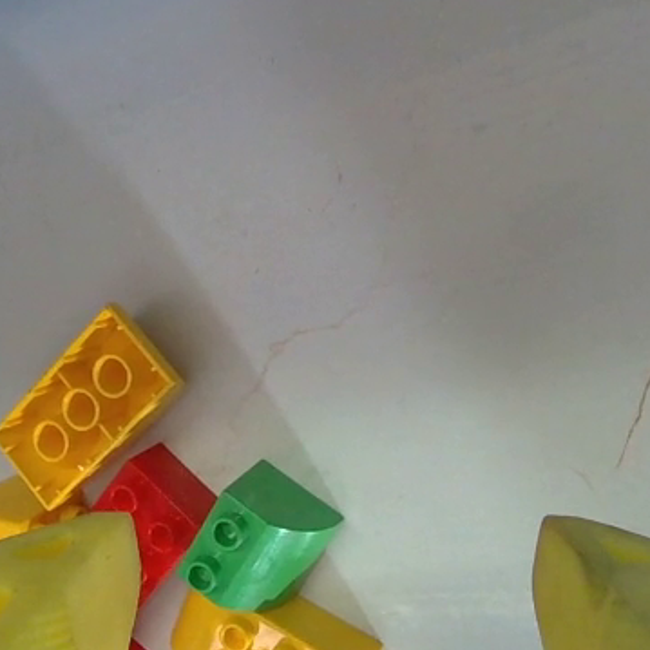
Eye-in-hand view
the small green brick at <259, 535> horizontal side vs hand	left
gripper tip distance to the long yellow brick at <87, 386> (cm)	14.2
measured depth of the small green brick at <259, 535> (cm)	19.4
